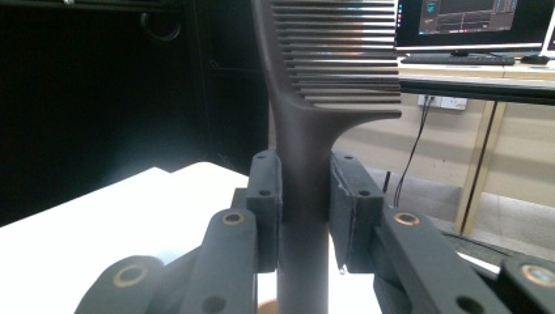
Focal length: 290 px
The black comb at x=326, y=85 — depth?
About 7.9 cm.

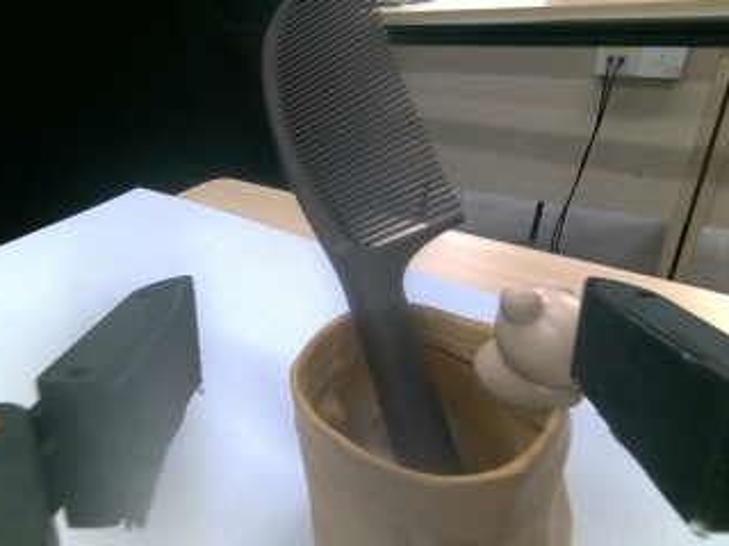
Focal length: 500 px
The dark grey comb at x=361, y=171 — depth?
About 16.1 cm.

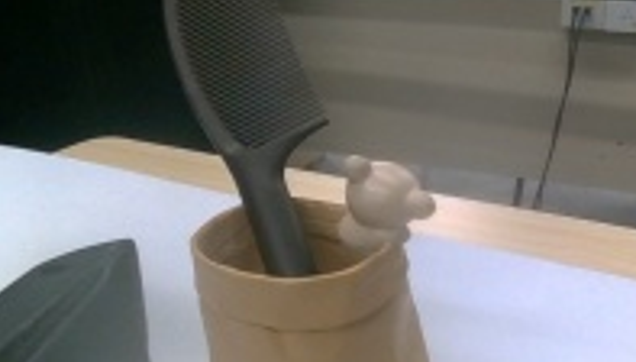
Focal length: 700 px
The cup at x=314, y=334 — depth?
About 23.1 cm.

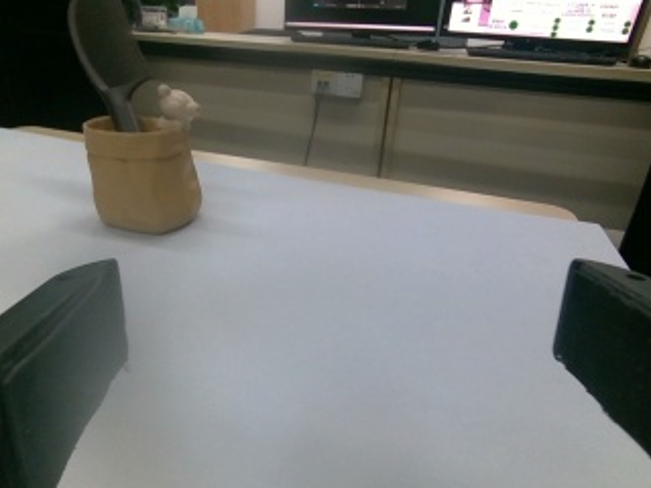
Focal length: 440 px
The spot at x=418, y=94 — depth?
About 146.0 cm.

